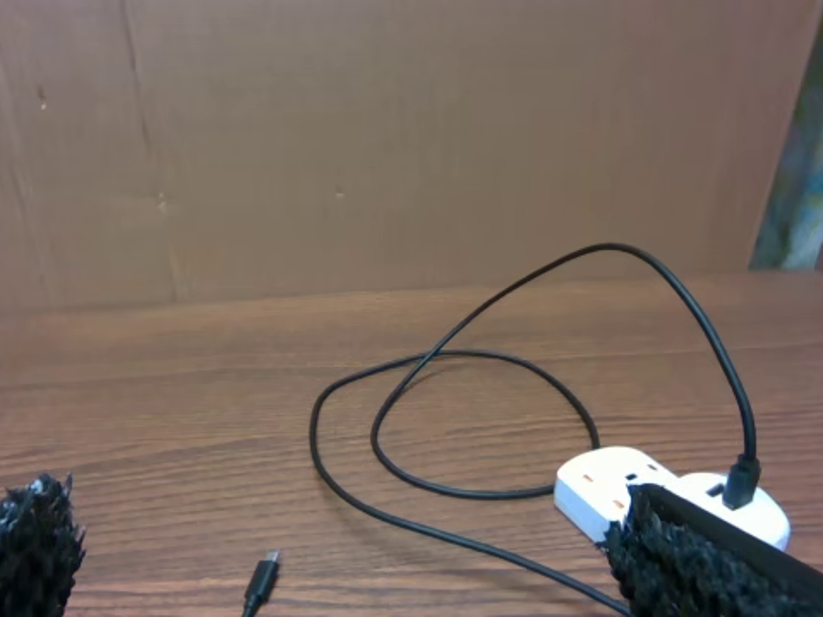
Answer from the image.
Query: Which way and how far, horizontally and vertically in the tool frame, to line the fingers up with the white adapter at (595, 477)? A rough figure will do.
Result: Shift 5 inches right and 6 inches down.
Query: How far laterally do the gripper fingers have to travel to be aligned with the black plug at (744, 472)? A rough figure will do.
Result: Around 7 inches right.
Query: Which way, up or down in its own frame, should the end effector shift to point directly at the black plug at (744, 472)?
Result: The gripper should go down.
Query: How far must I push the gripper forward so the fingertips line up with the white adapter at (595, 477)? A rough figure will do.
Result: About 7 inches.
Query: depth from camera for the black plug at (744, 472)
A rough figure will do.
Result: Roughly 10 inches.
